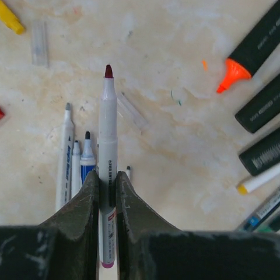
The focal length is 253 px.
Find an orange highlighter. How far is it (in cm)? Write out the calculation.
Pixel: (260, 44)
Edge pixels: (246, 36), (269, 55)
Size in pixels = sqrt((269 - 246)^2 + (55 - 36)^2) = 30 px
Physical size: about 2.5 cm
Depth = focal length * physical size / size in pixels = 253 * 2.5 / 30 = 21.1 cm
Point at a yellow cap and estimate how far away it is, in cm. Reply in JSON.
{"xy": [7, 15], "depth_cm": 23.2}
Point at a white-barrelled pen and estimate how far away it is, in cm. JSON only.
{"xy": [107, 129], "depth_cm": 11.3}
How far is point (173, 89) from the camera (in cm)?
23.5
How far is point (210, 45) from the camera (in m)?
0.23
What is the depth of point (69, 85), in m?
0.24
